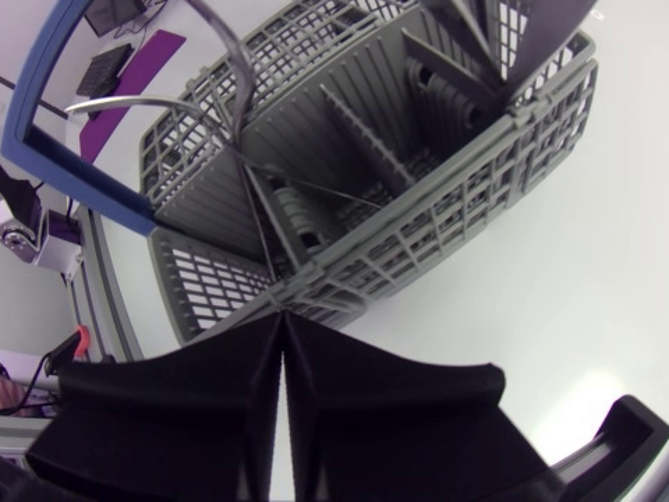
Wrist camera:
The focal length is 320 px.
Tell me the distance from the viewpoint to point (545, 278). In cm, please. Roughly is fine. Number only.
17

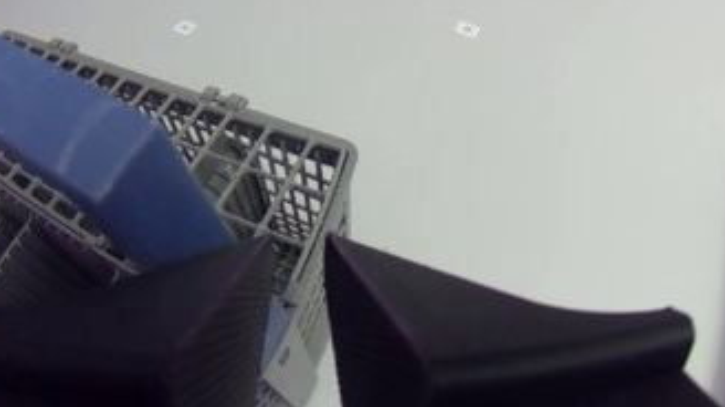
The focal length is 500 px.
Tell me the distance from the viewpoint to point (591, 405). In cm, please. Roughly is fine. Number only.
4

